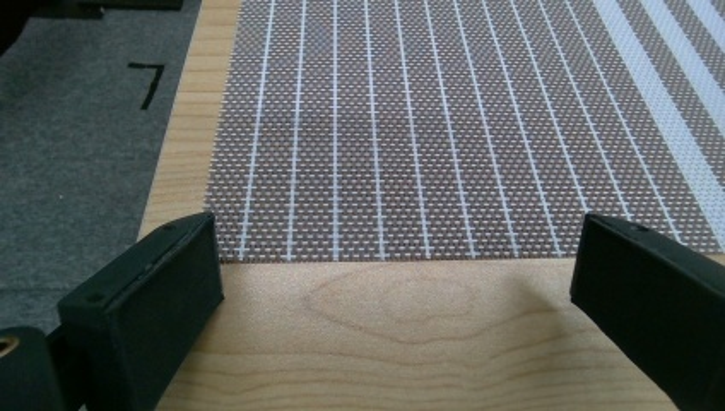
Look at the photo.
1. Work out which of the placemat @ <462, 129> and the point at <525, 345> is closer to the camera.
The point at <525, 345>
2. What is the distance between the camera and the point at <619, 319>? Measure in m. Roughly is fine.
0.08 metres
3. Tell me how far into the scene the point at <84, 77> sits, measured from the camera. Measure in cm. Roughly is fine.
101 centimetres
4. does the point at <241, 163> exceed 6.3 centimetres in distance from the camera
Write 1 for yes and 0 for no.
1
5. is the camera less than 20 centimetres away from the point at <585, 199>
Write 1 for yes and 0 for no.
1
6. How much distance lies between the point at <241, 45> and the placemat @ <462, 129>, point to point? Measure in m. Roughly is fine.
0.09 metres
